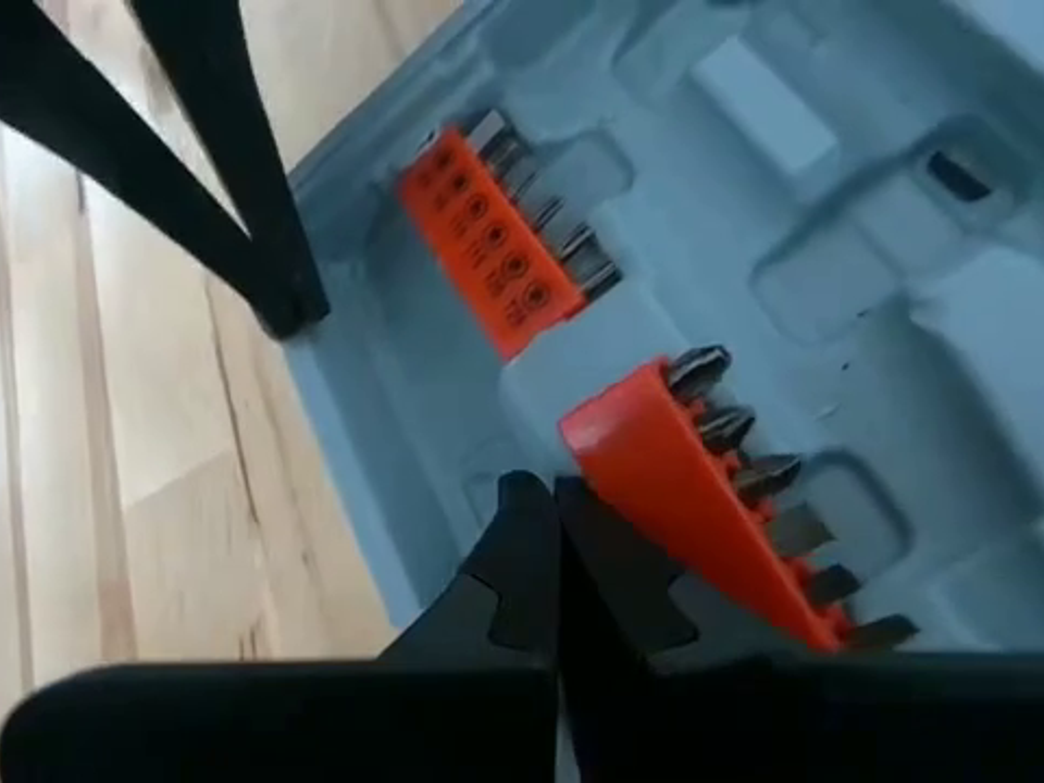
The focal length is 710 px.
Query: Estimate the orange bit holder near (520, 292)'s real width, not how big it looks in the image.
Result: approximately 18 mm
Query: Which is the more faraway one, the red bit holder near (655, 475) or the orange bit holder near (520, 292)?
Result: the orange bit holder
